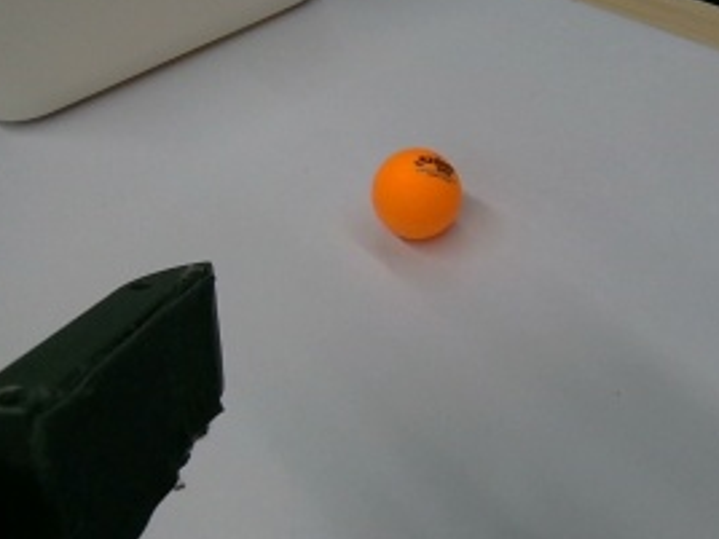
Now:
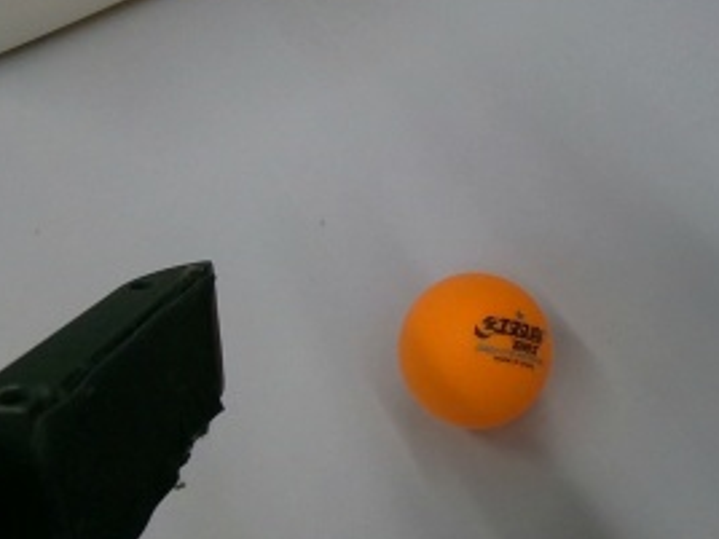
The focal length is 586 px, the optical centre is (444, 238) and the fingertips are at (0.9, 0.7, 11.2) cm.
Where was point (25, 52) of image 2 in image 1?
[69, 112]
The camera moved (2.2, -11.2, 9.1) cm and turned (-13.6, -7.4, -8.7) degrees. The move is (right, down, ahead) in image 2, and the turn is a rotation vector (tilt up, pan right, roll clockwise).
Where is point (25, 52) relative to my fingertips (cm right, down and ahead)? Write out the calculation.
Same point in image 1: (69, 112)
Lens distortion: small
Corrected for the turn = (69, 112) rotated by (13.6, 7.4, 8.7) degrees = (173, -82)
Parallax in x = 173 - 25 = 148 px
Pixels from centre = 173 - 444 = -271 px
Depth = (focal length × move right - pixels from centre × move ahead) / parallax = (586 × 2.2 - (-271) × 9.1) / 148 = (1289.2 - (-2466.1)) / 148 = 3755.3 / 148 = 25.4 cm
Right of the camera ≈ -18.4 cm
Down from the camera ≈ -8.2 cm
From the fingertips = (right, down, depth) - fingertips = (-18.4, -8.2, 25.4) - (0.9, 0.7, 11.2) = (-19.3, -8.9, 14.2) cm
Between the fingers? no
